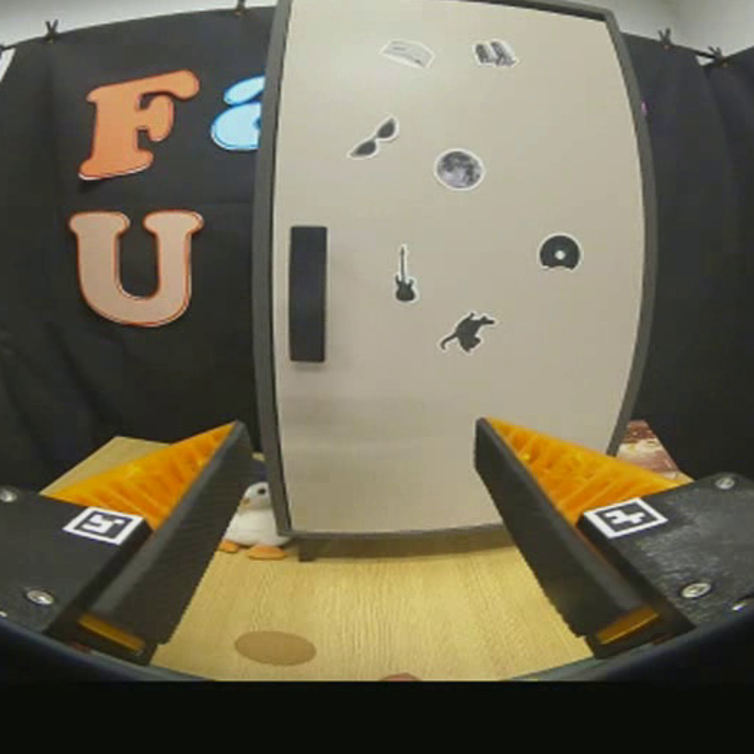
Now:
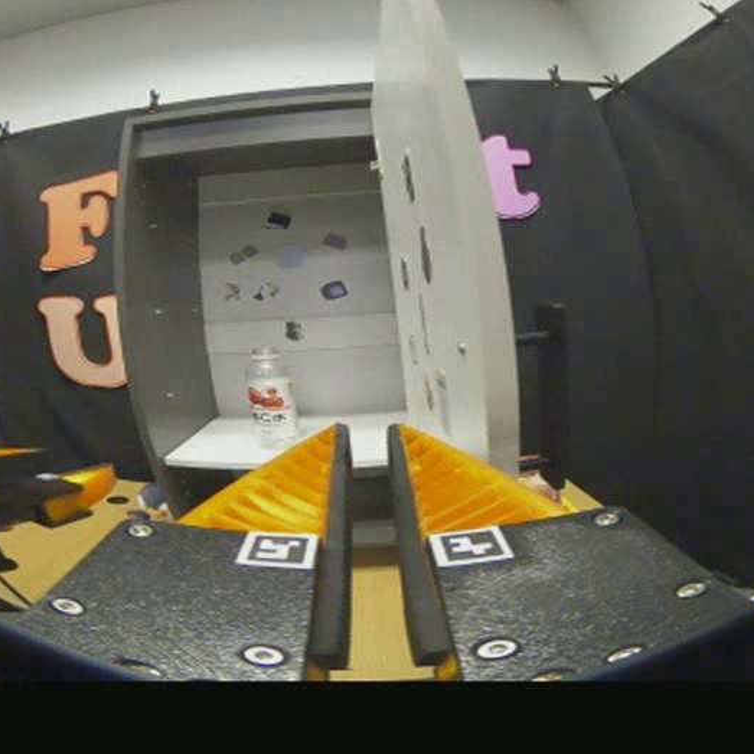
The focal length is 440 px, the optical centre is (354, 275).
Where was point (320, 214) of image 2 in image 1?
hidden
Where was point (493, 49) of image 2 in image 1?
hidden
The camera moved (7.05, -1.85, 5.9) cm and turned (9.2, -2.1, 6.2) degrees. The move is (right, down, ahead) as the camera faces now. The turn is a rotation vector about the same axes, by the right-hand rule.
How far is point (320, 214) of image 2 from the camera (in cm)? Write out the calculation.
Match in image 1: hidden, so can't triangulate
Estimated depth: about 93.3 cm
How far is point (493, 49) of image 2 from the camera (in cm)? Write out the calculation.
Match in image 1: hidden, so can't triangulate
Estimated depth: about 116.1 cm
